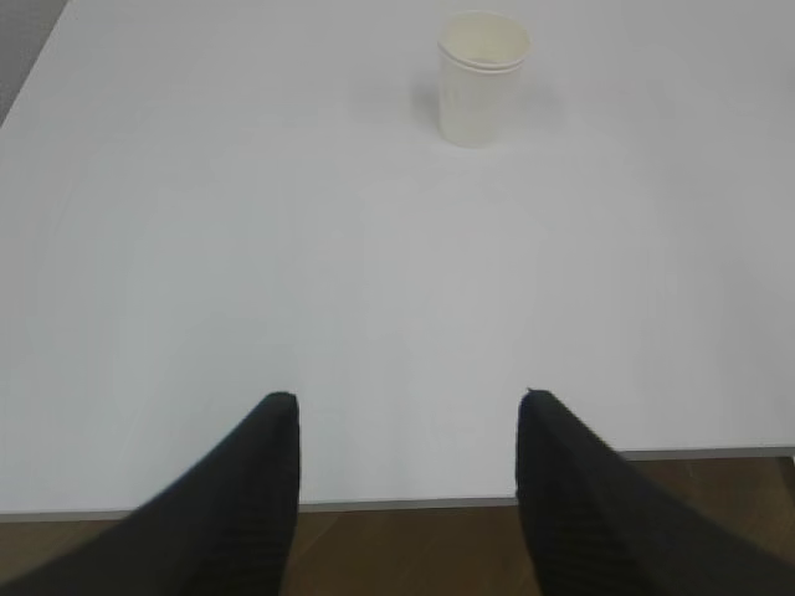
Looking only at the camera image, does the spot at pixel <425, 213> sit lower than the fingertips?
no

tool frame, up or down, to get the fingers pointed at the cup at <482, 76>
up

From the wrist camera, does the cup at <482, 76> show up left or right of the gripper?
right

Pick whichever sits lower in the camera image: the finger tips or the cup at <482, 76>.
the finger tips

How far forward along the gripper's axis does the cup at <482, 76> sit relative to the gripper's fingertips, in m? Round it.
0.38

